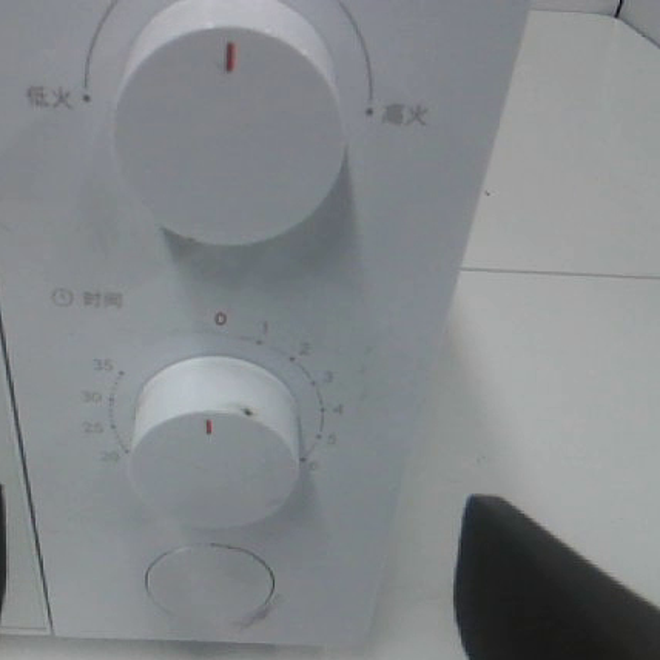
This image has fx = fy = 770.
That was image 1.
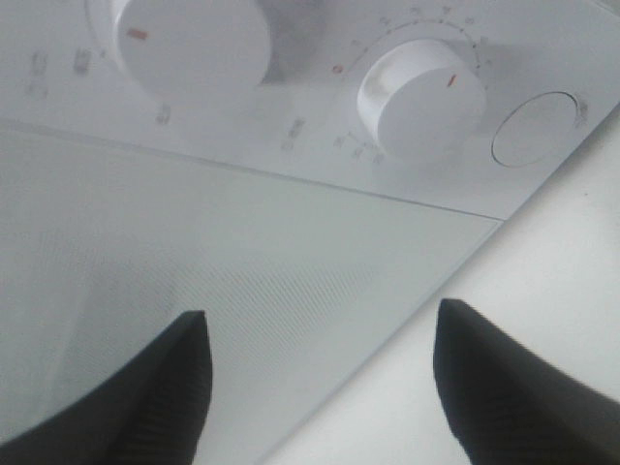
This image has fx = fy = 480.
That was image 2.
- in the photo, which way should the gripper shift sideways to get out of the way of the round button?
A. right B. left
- B
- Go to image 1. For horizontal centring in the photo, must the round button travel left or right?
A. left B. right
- B
